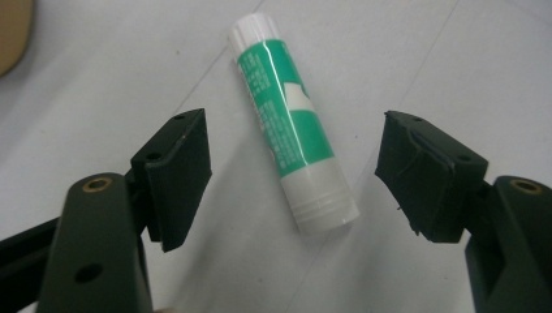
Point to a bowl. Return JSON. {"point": null}
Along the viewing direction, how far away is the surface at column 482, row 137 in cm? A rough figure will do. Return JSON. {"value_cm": 14}
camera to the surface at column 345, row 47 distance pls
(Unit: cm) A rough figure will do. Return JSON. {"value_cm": 15}
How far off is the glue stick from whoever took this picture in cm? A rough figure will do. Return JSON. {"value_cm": 11}
